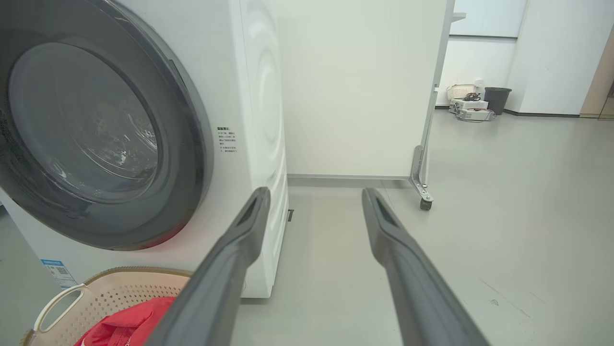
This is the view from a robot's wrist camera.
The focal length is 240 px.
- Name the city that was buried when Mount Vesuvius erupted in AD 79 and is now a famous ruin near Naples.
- The city was Pompeii, which was buried under volcanic ash and pumice.
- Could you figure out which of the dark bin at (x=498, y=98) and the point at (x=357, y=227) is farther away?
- Farther: the dark bin at (x=498, y=98)
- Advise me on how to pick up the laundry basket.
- Grip it securely by its handle or rim and lift it slowly while keeping it level so the contents don't spill.
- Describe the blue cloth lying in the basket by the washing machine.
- The cloth in the basket is red, not blue.
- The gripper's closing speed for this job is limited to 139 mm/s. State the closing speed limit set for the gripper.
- 139 mm/s
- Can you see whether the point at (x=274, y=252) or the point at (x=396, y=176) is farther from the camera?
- Farther: the point at (x=396, y=176)
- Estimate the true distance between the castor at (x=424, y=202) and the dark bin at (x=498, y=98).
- The distance is about 321.6 centimeters.
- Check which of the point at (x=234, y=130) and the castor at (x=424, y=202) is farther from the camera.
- Looks like the castor at (x=424, y=202).
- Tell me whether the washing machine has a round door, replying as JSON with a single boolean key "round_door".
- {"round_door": true}
